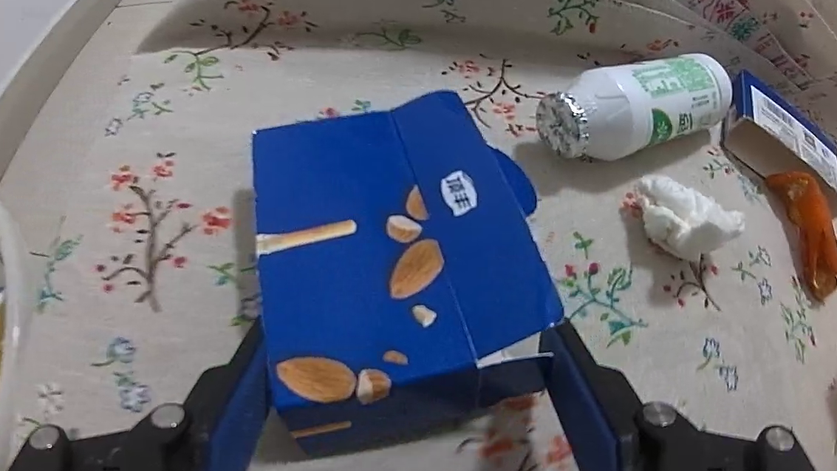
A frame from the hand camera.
**Question:** I'm trying to figure out if the white tissue or the blue almond-printed box @ <402, 268> is closer to the camera. Which?
**Answer:** blue almond-printed box

**Question:** Before the grasp: does the blue almond-printed box @ <402, 268> fit within a 0.03 m grip aperture?
**Answer:** nope

